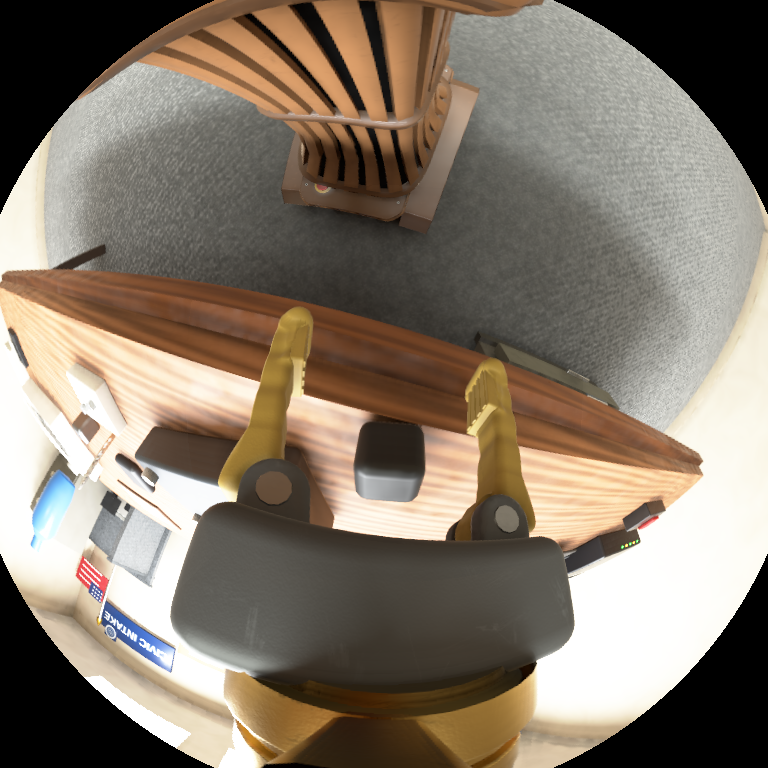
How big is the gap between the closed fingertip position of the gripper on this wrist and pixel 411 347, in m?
0.09

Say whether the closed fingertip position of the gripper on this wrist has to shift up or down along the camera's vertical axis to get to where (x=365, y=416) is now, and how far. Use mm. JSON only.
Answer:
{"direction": "down", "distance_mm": 41}

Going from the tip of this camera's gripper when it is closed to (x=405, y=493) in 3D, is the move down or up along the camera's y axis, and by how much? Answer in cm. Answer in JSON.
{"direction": "down", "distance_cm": 9.4}

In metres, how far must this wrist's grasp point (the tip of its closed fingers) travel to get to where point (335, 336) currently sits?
0.09

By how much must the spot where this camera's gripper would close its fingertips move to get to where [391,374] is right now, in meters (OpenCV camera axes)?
(0.000, 0.008, 0.094)

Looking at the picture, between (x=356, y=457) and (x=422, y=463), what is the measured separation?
0.04 m

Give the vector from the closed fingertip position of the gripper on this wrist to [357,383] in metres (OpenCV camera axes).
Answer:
(-0.029, 0.016, 0.076)

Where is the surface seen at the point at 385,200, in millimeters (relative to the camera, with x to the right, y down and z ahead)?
(4, -466, 525)

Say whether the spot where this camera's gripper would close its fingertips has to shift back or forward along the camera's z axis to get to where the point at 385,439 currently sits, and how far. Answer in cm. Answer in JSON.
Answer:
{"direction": "forward", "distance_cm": 3.8}

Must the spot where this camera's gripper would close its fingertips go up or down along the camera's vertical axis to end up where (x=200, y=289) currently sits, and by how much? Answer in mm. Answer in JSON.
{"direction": "up", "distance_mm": 84}

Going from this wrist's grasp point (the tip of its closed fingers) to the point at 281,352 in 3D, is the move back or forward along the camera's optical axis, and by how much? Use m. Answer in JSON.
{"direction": "back", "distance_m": 0.038}

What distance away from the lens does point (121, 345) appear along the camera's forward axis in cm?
16.4

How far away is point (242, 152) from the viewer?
0.53 meters

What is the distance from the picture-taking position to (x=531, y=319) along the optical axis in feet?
2.90

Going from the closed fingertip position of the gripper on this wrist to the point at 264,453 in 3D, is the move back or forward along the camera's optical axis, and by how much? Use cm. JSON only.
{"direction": "back", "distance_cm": 7.3}

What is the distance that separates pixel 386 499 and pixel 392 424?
0.06 m

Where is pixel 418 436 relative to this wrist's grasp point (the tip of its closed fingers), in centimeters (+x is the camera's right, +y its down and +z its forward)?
(1.8, 5.4, 4.3)

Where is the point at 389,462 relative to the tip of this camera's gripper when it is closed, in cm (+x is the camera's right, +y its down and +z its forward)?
(-0.3, 6.7, 2.4)

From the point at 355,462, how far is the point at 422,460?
0.147ft

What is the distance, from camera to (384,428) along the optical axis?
18.1cm
